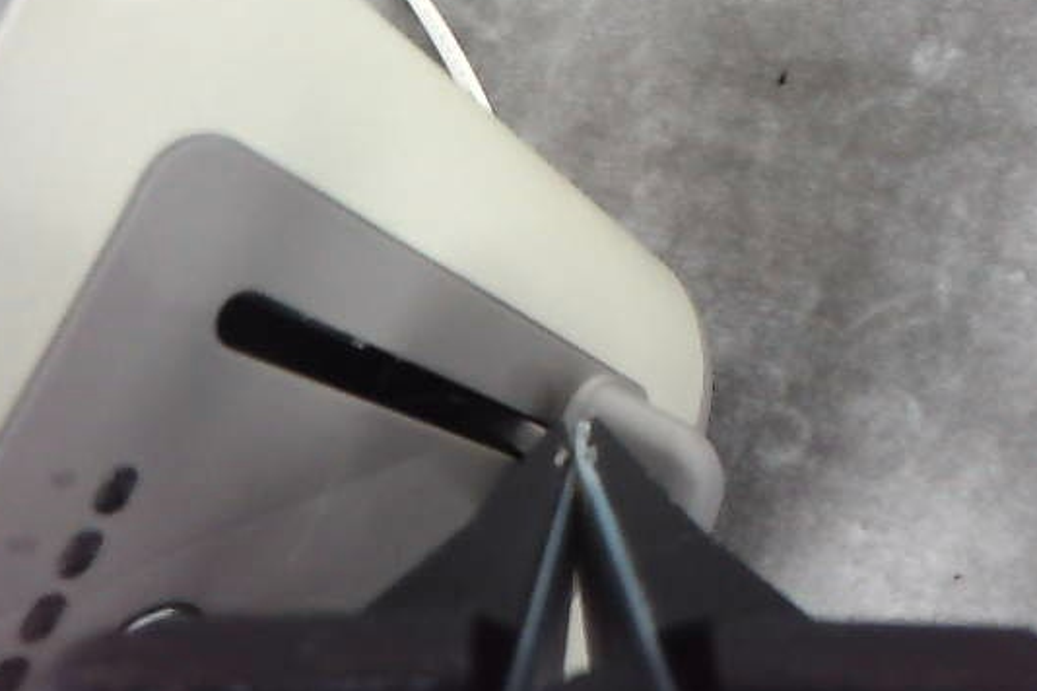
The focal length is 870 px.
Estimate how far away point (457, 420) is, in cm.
13.3
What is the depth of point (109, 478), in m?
0.09
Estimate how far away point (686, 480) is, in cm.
14.6
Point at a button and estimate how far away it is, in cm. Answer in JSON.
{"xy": [663, 447], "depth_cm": 14.5}
